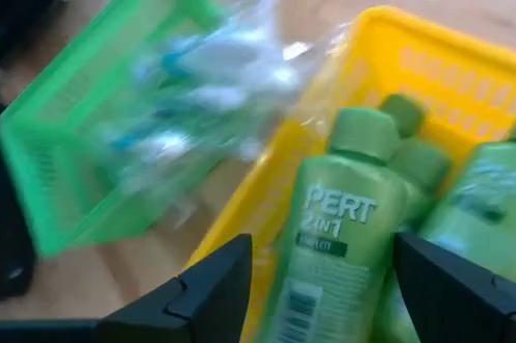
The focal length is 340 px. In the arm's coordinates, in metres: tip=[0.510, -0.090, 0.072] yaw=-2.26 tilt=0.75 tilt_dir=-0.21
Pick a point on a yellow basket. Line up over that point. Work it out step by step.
Yellow basket: pixel (446, 77)
Where the gripper would land: (330, 246)
Gap right in the picture ≈ 0.043 m
Gap up in the picture ≈ 0.066 m
Picture right, in the arm's axes = (cos(yaw), sin(yaw)) = (cos(-2.26), sin(-2.26)) = (-0.636, -0.772)
Picture up, in the arm's axes = (-sin(yaw), cos(yaw)) = (0.772, -0.636)
Move = gap right × picture right + gap up × picture up = 0.043 × (-0.636, -0.772) + 0.066 × (0.772, -0.636) = (0.024, -0.075) m
Goal = tip + move = (0.510, -0.090) + (0.024, -0.075) = (0.534, -0.165) m
Distance to move = √(0.024² + (-0.075)²) = 0.079 m
Lined up before moving (within 0.02 m)? 0.079 ≥ 0.02, so no
